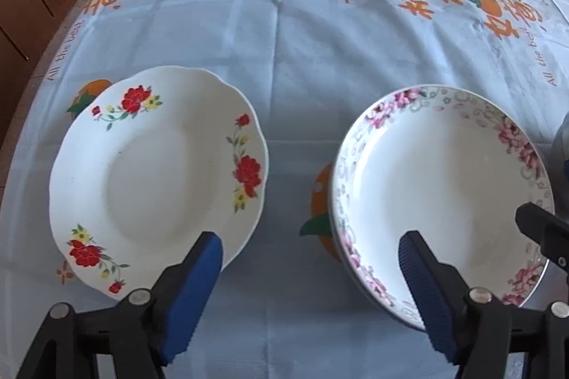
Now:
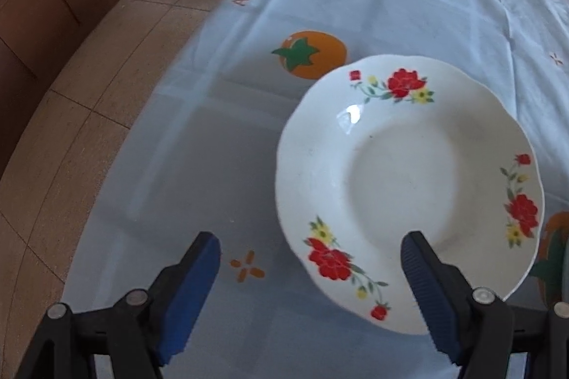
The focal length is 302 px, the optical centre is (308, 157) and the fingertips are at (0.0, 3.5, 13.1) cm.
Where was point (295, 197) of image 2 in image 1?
[63, 216]
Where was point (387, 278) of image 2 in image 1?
[131, 261]
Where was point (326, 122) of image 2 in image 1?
[81, 154]
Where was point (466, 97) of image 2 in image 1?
[188, 87]
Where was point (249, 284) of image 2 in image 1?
[67, 284]
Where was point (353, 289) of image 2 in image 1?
[99, 272]
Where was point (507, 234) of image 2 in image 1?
[233, 199]
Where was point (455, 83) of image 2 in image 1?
[176, 79]
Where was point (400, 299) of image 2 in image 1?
[136, 276]
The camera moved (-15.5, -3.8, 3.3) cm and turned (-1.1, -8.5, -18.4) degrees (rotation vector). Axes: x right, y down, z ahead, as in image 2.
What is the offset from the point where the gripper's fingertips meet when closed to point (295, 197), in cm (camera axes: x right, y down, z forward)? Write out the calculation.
In image 1: (63, 216)
Lens distortion: too large to triangulate
Depth by eye ≈ 15.9 cm
Right of the camera = (x − centre x) × depth / focal length = (295 − 308) × 15.9 / 302 = -0.7 cm
Down from the camera = (y − centre y) × depth / focal length = (197 − 157) × 15.9 / 302 = 2.1 cm
From the fingertips = (right, down, depth) − fingertips = (-0.7, 2.1, 15.9) − (0.0, 3.5, 13.1) = (-0.7, -1.4, 2.8) cm
If I closed now, would that point be between the fingertips? no
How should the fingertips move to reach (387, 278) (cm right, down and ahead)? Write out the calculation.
In image 1: (131, 261)
Lens distortion: too large to triangulate
Depth by eye ≈ 15.6 cm
Right of the camera ≈ 4.4 cm
Down from the camera ≈ 6.8 cm
From the fingertips = (right, down, depth) − fingertips = (4.4, 6.8, 15.6) − (0.0, 3.5, 13.1) = (4.4, 3.3, 2.5) cm
If I closed now, would that point be between the fingertips? no
